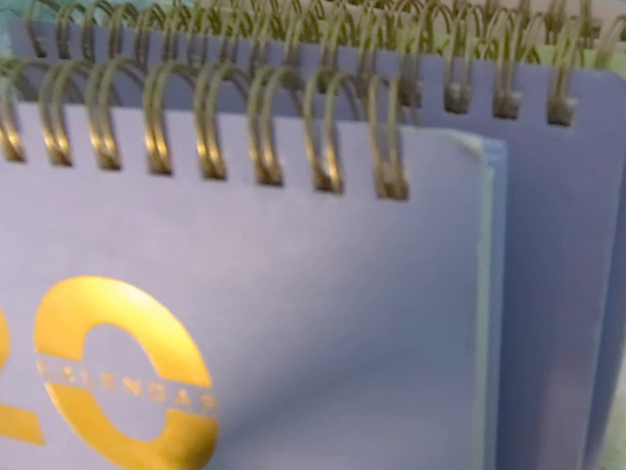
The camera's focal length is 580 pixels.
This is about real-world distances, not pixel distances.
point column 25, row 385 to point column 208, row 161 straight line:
0.06 metres
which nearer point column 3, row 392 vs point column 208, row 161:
point column 208, row 161
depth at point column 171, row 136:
0.09 metres
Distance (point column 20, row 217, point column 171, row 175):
0.03 metres
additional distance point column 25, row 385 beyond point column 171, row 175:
0.03 metres
